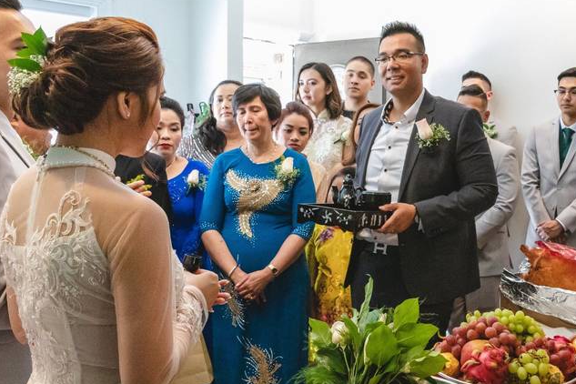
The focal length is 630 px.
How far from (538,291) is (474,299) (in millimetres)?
1971

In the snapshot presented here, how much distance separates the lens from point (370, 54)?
5859mm

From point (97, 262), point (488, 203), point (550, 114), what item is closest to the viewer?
point (97, 262)

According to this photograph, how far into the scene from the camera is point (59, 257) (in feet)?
3.37

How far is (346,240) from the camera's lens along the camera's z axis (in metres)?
3.05

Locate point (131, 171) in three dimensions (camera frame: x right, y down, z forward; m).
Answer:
(-0.72, -0.09, 2.95)

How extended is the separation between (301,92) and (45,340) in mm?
3071

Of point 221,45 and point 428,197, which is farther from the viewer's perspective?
point 221,45

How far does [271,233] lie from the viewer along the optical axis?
288cm

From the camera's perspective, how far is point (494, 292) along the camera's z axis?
13.6 feet

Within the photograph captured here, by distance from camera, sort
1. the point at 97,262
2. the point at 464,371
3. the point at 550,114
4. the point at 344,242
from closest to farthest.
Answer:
the point at 97,262, the point at 464,371, the point at 344,242, the point at 550,114

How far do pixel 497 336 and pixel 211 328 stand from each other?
1.87 metres

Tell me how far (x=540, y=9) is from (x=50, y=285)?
505cm

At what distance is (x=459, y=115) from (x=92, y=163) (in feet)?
5.55

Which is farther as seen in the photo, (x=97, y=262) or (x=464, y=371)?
(x=464, y=371)

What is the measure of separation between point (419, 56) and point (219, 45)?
322 cm

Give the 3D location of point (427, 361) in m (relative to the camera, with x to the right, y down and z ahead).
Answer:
(0.26, 0.32, 1.16)

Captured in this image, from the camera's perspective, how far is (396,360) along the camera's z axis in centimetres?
115

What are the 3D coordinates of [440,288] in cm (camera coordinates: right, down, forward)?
(58, 37, 236)

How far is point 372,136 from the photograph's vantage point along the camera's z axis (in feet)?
8.62

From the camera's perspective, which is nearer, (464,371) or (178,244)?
(464,371)

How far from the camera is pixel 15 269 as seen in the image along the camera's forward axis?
114cm

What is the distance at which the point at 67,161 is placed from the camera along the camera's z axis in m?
1.08
